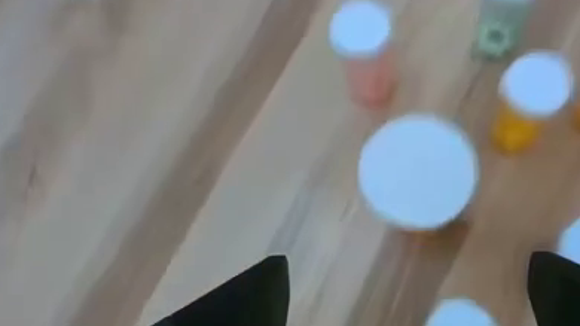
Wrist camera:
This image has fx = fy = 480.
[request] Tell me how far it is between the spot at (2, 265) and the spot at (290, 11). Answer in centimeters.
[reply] The straight-line distance between the spot at (2, 265) and the spot at (290, 11) is 21.9 centimeters.
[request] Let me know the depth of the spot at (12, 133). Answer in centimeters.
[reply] The range from the camera to the spot at (12, 133) is 31.5 centimeters.
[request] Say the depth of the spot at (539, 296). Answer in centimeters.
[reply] The estimated depth of the spot at (539, 296) from the camera is 9.2 centimeters.
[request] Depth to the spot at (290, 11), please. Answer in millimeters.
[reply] The range from the camera to the spot at (290, 11) is 291 millimeters.
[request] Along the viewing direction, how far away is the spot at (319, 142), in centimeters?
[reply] The depth of the spot at (319, 142) is 26.5 centimeters.
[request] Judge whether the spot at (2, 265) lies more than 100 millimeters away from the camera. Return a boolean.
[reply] true
